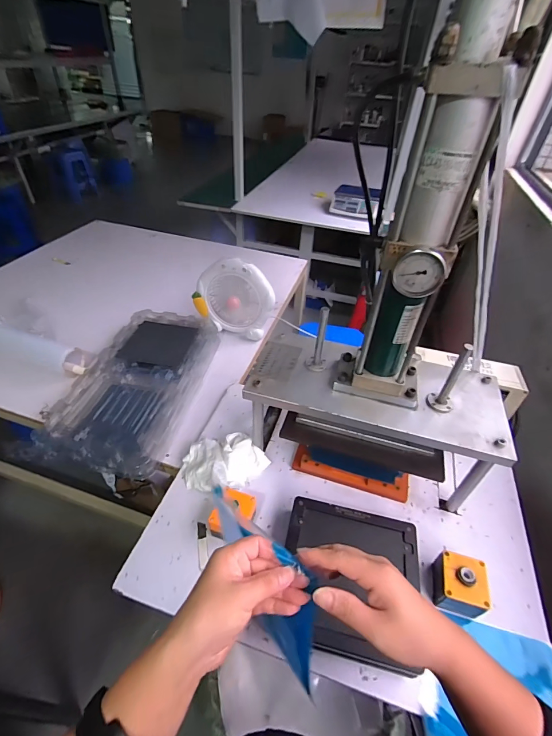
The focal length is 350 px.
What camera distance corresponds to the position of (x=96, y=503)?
3.936 ft

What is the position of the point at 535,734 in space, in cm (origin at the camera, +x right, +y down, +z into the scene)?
(20.4, 28.8, 27.3)

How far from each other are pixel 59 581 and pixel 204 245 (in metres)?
1.387

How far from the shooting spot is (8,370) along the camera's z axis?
988 millimetres

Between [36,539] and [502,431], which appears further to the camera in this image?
[36,539]

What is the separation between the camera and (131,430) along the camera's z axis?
31.37 inches

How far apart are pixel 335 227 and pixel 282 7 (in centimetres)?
92.4

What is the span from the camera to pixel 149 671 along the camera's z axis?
0.277 meters

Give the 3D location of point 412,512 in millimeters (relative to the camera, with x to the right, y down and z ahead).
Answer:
(291, 308, 738)

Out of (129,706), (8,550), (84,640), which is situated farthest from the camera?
(8,550)

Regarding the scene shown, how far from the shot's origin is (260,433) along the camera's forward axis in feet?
2.525

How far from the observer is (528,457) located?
933 millimetres

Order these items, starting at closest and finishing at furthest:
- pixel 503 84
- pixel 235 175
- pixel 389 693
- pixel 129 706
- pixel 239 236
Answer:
pixel 129 706 < pixel 503 84 < pixel 389 693 < pixel 235 175 < pixel 239 236

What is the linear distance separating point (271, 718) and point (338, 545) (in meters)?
0.815

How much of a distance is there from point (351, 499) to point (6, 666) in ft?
3.629

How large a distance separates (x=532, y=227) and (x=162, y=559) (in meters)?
1.628

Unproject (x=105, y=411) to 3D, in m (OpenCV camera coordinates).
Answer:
(-0.416, 0.107, 0.845)

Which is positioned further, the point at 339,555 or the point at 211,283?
the point at 211,283

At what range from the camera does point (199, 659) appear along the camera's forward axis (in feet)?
0.930

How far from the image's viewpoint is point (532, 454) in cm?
92.2

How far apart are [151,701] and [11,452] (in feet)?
4.994

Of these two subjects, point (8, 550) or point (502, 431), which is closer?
point (502, 431)

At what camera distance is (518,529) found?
0.718m
